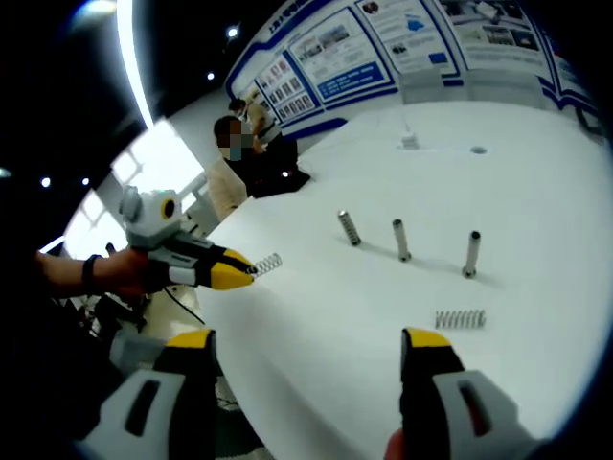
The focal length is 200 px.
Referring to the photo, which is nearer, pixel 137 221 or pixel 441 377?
pixel 441 377

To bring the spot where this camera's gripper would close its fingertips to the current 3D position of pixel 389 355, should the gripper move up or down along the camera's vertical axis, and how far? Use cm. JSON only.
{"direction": "down", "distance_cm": 4.8}

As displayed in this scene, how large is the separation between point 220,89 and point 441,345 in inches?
204.67

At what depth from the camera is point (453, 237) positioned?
0.205m

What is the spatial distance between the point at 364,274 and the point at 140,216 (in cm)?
27.7

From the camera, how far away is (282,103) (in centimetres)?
284.8

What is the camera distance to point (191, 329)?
1594 millimetres

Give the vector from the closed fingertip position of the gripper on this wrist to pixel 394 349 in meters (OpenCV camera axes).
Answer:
(0.076, 0.044, 0.031)

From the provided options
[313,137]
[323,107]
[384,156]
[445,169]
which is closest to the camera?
[445,169]

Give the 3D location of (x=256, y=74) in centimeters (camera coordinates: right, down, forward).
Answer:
(-93.8, -285.8, 256.5)

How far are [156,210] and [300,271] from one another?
0.712 ft

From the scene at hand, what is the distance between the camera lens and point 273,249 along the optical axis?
381 millimetres

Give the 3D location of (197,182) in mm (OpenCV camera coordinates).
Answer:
(-2379, -1169, 3687)

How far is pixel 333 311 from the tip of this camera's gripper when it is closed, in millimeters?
103

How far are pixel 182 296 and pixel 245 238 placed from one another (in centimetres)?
230.3

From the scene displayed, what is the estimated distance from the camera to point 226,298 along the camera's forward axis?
34.1 centimetres

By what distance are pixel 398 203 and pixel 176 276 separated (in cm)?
33.0

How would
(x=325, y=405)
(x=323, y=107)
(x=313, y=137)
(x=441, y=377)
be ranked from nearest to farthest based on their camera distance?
(x=441, y=377), (x=325, y=405), (x=323, y=107), (x=313, y=137)

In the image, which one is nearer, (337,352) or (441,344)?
(441,344)

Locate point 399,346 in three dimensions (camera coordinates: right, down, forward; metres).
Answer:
(0.085, 0.103, 0.156)

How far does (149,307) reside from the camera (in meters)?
2.526

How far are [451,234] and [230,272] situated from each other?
269 mm

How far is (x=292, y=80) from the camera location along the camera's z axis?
2.304 meters

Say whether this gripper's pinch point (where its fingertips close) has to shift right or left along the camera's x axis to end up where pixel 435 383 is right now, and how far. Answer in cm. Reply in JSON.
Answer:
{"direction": "right", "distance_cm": 4.9}

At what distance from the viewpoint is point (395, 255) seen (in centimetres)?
23.6

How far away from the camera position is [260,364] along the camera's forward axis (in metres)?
0.209

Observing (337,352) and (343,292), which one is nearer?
(337,352)
